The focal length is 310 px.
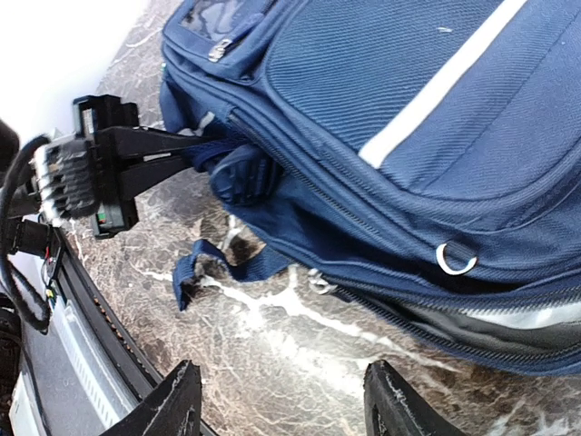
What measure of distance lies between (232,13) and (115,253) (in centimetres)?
26.9

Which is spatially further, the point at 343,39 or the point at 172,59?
the point at 172,59

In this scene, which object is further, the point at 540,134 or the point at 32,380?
the point at 32,380

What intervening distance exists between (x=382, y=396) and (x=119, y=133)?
0.202 m

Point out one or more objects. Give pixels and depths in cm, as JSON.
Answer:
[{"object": "loose navy strap", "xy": [259, 266], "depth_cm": 19.2}]

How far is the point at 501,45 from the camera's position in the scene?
81 millimetres

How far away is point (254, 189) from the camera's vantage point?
0.559 feet

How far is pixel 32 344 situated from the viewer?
461 mm

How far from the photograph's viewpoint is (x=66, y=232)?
0.439 meters

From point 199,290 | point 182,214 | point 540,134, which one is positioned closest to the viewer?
point 540,134

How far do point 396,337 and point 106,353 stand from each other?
29.8 cm

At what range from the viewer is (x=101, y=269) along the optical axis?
1.072ft

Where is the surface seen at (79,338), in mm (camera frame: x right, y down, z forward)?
(-260, 153, 321)

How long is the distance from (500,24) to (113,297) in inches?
14.68

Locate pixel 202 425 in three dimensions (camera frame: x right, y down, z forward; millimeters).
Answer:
(-58, 150, 186)

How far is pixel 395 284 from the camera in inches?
4.26

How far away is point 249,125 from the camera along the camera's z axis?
16.0 cm

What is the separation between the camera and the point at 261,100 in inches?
6.09
